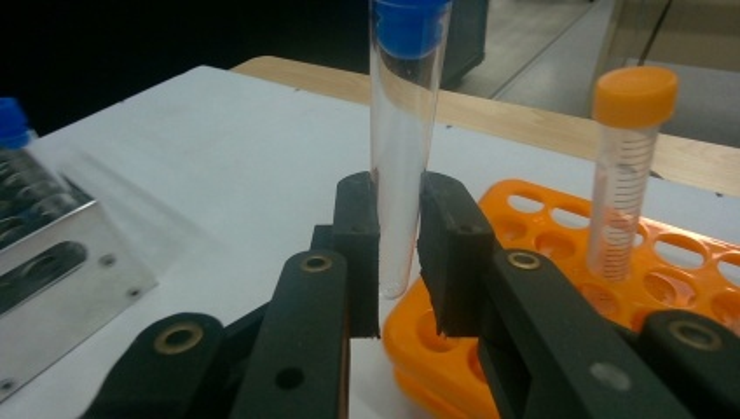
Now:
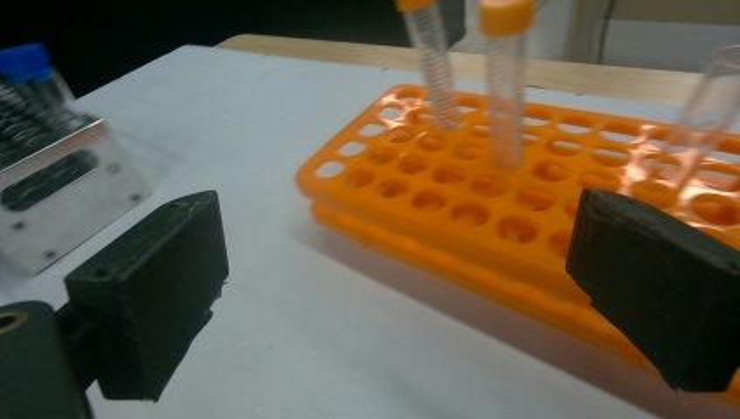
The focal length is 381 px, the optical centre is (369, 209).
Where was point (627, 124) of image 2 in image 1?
out of view
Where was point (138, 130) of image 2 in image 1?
[142, 178]
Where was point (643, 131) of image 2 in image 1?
out of view
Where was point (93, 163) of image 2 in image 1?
[79, 252]
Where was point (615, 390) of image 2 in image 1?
out of view
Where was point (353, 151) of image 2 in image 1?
hidden
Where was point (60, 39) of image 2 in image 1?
[59, 45]
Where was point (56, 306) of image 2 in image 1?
out of view
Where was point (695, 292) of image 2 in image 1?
on the gripper
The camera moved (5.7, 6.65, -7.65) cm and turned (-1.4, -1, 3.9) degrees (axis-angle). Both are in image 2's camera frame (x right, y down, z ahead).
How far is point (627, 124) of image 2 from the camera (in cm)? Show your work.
Same point in image 1: out of view, so can't triangulate
Depth ≈ 20.8 cm
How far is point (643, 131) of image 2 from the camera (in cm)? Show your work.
Same point in image 1: out of view, so can't triangulate
Depth ≈ 20.3 cm
